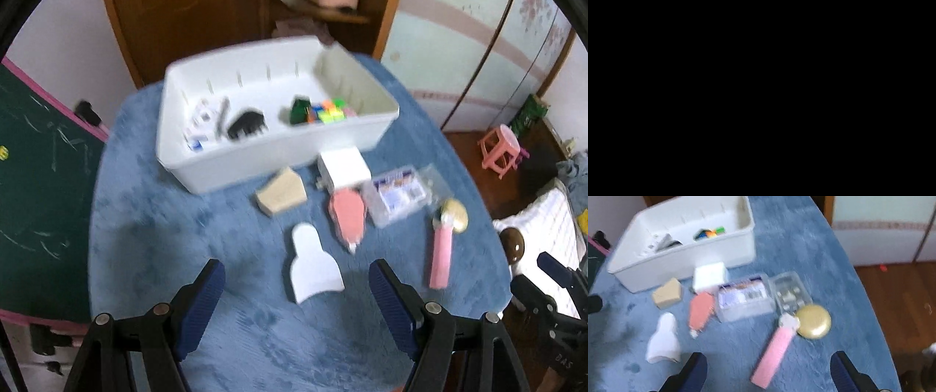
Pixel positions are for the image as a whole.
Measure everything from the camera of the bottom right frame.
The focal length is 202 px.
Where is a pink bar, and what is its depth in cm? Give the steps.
Pixel: (775, 354)
Edges: (757, 386), (793, 317)
Size in the image = √((793 - 757)² + (386 - 317)²) = 78 px
True size ≈ 10.1 cm
Distance = focal length · true size / size in the image = 202 · 10.1 / 78 = 26.2 cm
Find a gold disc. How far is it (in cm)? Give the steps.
Pixel: (814, 322)
Edges: (799, 323), (831, 319)
Size in the image = √((831 - 799)² + (323 - 319)²) = 32 px
True size ≈ 4.5 cm
Distance = focal length · true size / size in the image = 202 · 4.5 / 32 = 28.4 cm
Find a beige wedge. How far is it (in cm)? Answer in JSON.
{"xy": [667, 292], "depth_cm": 32.6}
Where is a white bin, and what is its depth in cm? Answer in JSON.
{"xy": [688, 266], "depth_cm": 34.1}
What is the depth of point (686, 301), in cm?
33.7
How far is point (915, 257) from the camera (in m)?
1.151
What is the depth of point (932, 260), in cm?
118.4
